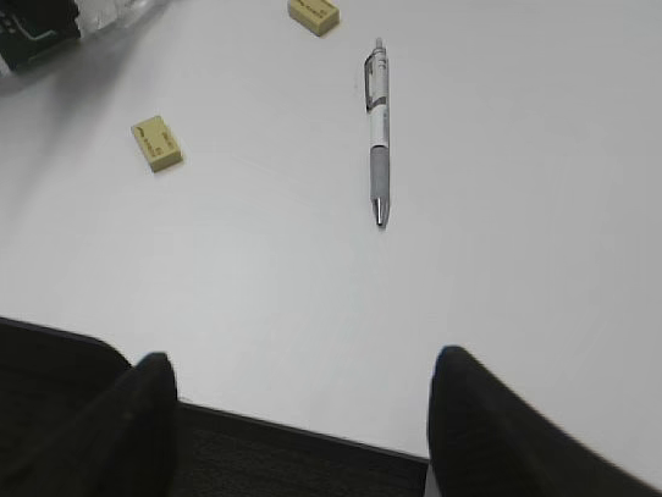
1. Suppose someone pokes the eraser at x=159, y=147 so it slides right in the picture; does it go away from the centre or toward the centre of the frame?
toward the centre
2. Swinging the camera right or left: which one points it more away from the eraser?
right
